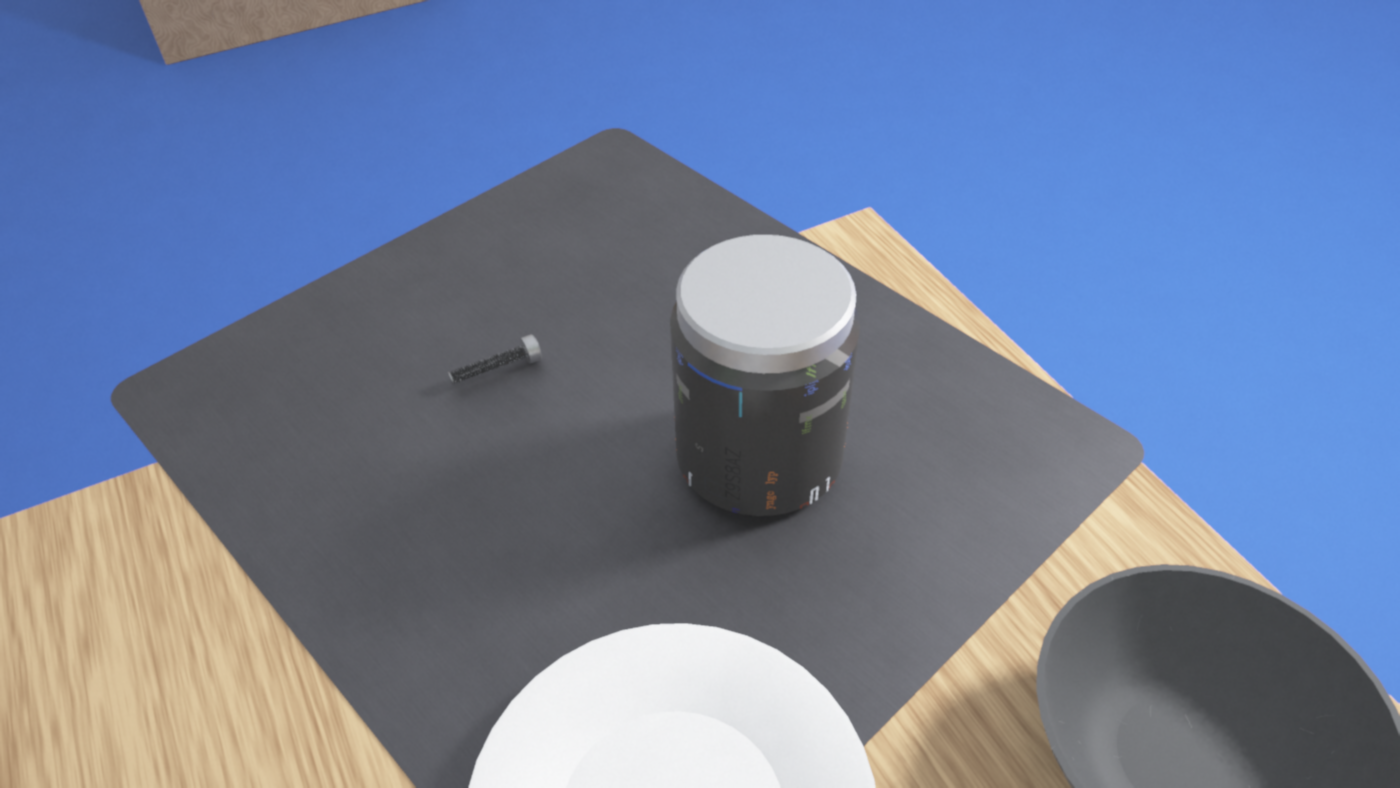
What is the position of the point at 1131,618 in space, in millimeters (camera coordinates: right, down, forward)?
(185, 96, 461)

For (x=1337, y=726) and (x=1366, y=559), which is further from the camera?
(x=1366, y=559)

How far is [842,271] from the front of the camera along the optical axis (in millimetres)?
479

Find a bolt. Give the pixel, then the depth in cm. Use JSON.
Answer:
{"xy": [501, 359], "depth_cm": 59.3}

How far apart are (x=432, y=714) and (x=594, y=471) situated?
0.146 m

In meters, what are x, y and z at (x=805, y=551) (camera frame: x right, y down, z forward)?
(0.051, 0.075, 0.515)

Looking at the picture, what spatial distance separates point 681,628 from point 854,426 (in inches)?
6.27

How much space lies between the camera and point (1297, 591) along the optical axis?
1.199 meters

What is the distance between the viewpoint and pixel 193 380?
0.599 meters

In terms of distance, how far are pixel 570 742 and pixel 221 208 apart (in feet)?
4.988

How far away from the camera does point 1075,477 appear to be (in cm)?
54.3

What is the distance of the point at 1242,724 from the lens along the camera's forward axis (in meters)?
0.447

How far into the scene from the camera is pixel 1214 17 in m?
2.084

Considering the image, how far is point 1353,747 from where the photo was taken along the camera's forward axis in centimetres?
41.9

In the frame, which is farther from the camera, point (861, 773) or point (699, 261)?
point (699, 261)

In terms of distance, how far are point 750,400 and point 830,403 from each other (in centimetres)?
4.0

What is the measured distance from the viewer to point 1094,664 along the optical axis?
456mm

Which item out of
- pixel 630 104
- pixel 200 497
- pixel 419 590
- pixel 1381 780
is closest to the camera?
pixel 1381 780
